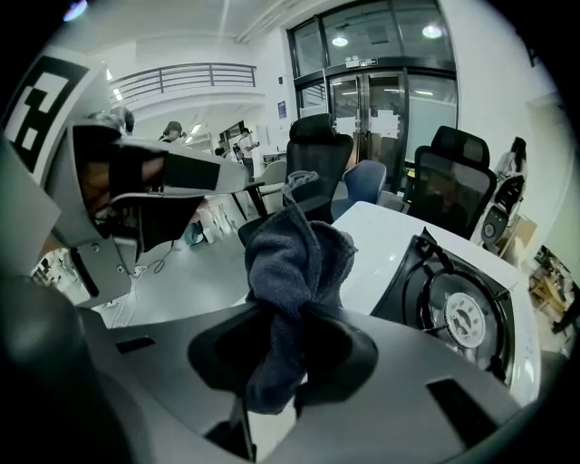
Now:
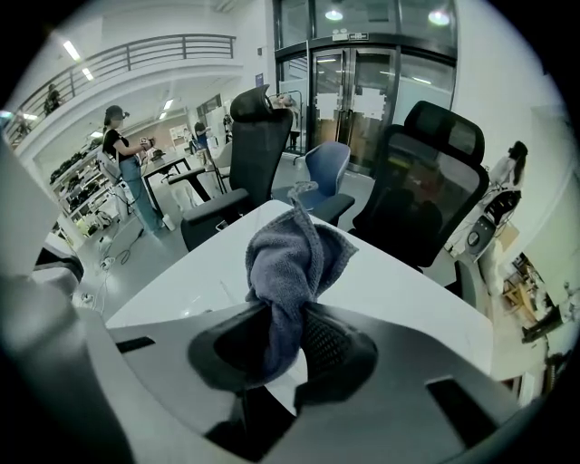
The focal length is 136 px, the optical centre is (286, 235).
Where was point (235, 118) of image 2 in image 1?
[292, 139]
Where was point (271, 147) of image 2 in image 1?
[331, 167]
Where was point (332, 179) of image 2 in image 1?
[372, 196]
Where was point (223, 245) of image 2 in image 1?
[346, 228]
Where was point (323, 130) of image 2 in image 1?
hidden
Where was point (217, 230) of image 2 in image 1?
hidden
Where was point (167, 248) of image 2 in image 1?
[205, 260]
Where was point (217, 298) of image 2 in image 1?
[369, 257]
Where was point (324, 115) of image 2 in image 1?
hidden
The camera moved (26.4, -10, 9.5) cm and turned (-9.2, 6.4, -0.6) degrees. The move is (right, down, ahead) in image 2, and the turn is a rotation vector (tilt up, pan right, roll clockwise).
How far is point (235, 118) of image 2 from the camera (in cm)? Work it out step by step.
Same point in image 1: (292, 139)
Lens distortion: too large to triangulate
Depth ~ 62.9 cm
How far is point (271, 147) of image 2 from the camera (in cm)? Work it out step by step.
Same point in image 1: (331, 167)
Lens distortion: too large to triangulate
Depth ~ 56.4 cm
